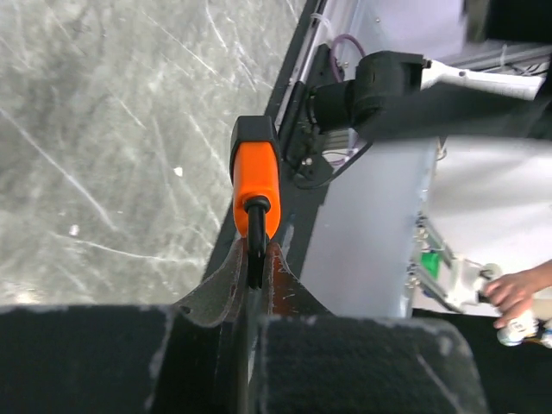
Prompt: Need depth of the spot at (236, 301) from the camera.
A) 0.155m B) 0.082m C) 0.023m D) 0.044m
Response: B

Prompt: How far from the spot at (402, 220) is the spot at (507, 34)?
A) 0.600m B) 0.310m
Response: A

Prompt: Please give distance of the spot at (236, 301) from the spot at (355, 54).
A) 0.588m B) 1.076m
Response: A

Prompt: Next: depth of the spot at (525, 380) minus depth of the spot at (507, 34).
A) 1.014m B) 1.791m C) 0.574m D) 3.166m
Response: C

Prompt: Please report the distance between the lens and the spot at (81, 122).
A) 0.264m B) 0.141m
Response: A

